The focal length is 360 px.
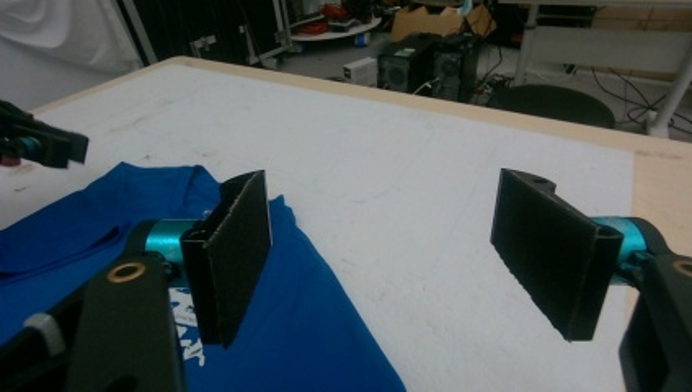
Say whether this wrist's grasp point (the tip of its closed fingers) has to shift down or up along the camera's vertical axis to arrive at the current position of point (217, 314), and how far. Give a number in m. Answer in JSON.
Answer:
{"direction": "down", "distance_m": 0.018}

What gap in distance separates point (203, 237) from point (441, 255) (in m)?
0.233

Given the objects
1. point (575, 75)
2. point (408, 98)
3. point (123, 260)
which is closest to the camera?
point (123, 260)

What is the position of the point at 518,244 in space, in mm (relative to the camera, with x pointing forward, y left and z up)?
(94, -46, -13)

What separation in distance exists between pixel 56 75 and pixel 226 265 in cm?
218.1

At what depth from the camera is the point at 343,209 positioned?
1.081 feet

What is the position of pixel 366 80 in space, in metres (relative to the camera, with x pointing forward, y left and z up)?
(2.086, -0.122, 0.673)

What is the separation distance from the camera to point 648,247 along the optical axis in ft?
0.235

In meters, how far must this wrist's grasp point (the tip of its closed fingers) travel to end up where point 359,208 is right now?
0.217

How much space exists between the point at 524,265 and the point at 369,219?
226 millimetres

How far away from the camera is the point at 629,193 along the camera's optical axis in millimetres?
314

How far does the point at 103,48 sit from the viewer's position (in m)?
1.727

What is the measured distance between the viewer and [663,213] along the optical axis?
0.293 metres

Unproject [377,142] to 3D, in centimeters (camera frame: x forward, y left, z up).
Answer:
(41.7, -3.8, 6.1)

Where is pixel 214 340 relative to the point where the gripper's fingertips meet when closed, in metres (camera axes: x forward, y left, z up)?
(-0.037, 0.037, -0.024)

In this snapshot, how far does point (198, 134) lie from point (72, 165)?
0.506 feet

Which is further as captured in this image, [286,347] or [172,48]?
[172,48]

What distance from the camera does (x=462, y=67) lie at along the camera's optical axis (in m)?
1.683

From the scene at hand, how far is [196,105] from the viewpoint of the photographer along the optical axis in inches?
21.63

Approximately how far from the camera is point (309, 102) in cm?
52.3

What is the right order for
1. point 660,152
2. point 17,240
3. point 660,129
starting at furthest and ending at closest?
point 660,129 > point 660,152 > point 17,240

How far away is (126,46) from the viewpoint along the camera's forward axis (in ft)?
5.791

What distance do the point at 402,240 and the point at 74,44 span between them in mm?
2053

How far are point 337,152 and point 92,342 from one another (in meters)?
0.365

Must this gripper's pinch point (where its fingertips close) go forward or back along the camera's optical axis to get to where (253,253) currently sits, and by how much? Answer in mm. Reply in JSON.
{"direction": "back", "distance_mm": 18}

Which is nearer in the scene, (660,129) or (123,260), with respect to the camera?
(123,260)

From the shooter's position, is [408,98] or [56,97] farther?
[56,97]
